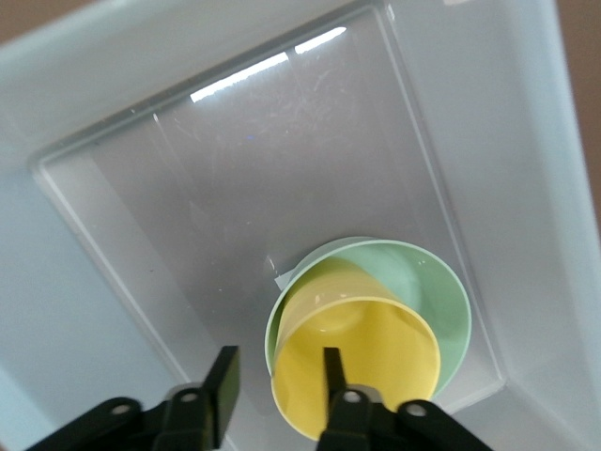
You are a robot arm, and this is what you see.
The depth at the surface at [477, 427] is 277 mm.
As far as I can tell, the surface at [106, 334] is 234 mm from the camera.
Of the surface at [406, 287] and the surface at [33, 54], the camera is closer to the surface at [33, 54].
In terms of distance to the camera, between the surface at [277, 83] and the surface at [529, 212] the larger belongs to the surface at [529, 212].
The camera sees the surface at [323, 266] at a depth of 228 mm.
The surface at [106, 334] and the surface at [323, 266] are 147 mm apart.
